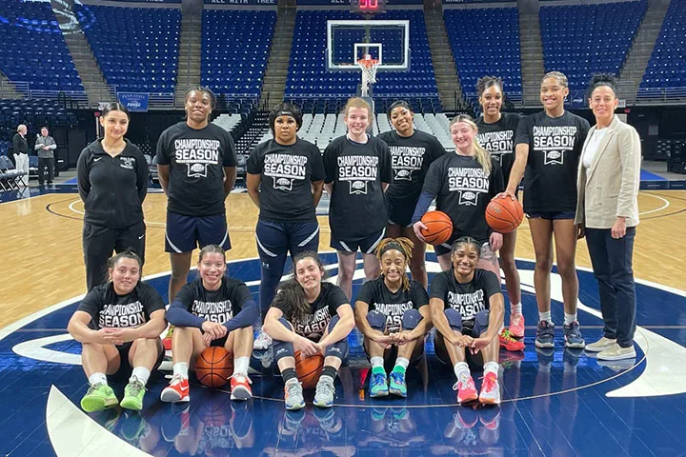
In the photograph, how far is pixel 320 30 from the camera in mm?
22312

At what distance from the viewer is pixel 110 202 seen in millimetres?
3891

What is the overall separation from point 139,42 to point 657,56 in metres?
16.4

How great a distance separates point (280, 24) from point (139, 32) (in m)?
4.85

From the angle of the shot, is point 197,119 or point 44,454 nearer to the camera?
point 44,454

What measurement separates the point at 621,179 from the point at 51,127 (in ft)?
51.0

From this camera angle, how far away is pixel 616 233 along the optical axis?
3717 millimetres

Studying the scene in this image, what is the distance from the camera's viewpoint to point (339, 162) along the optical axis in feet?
13.4

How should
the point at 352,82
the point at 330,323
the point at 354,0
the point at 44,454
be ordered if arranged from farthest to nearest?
the point at 352,82 > the point at 354,0 > the point at 330,323 > the point at 44,454

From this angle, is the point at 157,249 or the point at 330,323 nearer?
the point at 330,323

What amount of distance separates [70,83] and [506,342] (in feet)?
58.0

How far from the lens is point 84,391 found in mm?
3535

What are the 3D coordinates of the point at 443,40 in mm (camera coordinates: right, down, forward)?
(3466, -6488, 22391)

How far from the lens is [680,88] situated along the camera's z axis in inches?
712

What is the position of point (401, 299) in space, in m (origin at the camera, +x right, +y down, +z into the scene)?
(0.34, 0.41, 3.79)

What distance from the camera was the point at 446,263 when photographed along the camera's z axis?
4.19 metres

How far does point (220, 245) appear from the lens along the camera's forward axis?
419 centimetres

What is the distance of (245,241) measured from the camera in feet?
26.6

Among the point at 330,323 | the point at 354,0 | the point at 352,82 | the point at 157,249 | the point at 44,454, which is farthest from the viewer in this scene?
the point at 352,82

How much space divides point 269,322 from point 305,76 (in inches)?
701

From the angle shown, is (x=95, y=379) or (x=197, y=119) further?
(x=197, y=119)

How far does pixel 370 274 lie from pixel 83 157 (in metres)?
1.94

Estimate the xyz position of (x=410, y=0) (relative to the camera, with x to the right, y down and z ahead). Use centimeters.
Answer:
(237, -805, 2292)
